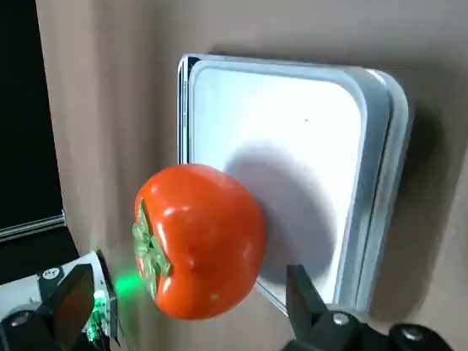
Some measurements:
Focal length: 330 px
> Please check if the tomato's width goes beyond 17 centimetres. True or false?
false
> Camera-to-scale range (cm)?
roughly 17.2 centimetres
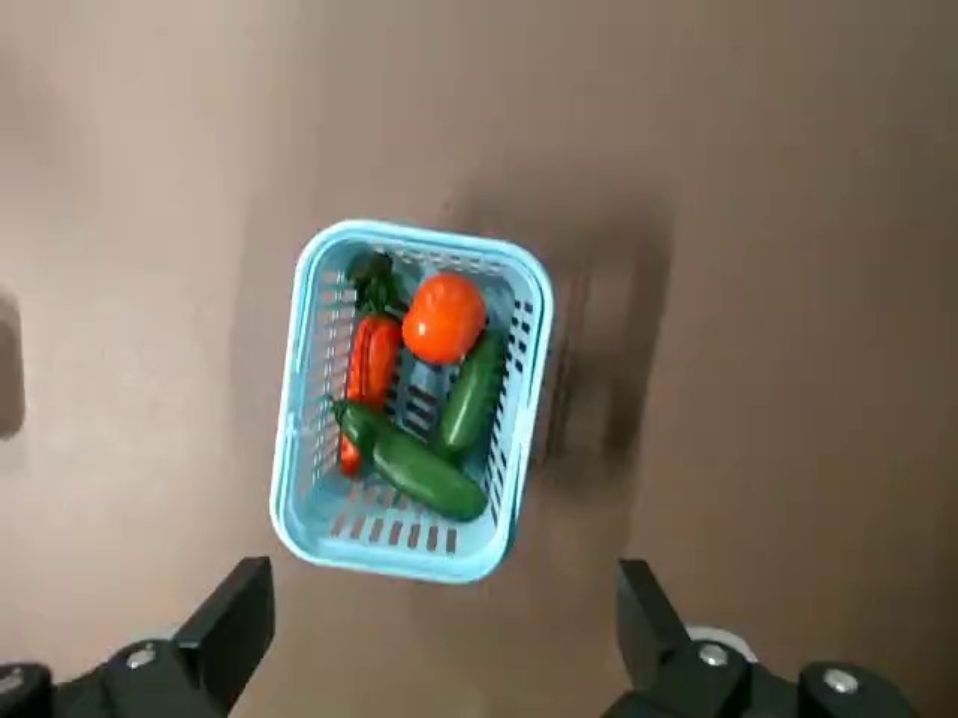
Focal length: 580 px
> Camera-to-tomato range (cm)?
roughly 52.1 centimetres
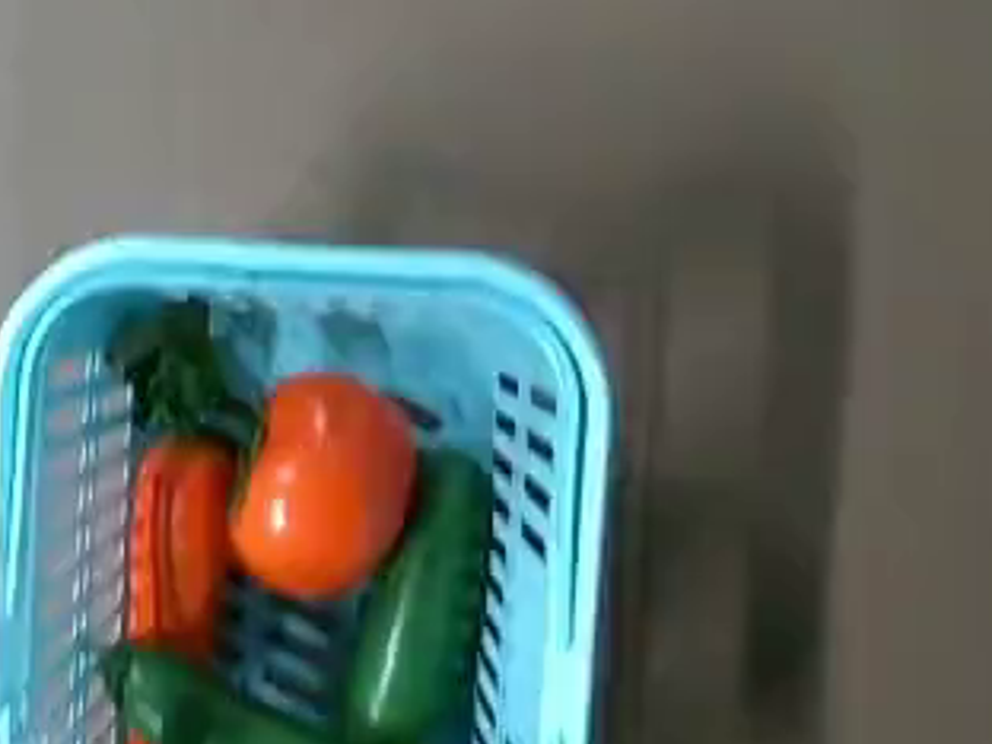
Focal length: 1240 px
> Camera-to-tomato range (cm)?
roughly 46.5 centimetres
